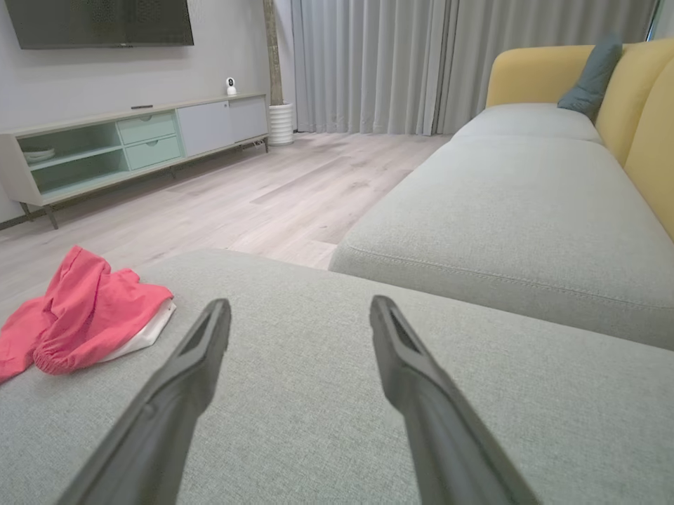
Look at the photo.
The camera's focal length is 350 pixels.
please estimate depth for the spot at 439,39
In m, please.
3.26 meters
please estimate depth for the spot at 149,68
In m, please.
2.41 meters
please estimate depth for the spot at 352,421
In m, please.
0.26 meters
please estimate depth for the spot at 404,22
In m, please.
3.35 meters
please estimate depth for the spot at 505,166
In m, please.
0.98 meters
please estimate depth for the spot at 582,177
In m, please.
0.89 meters
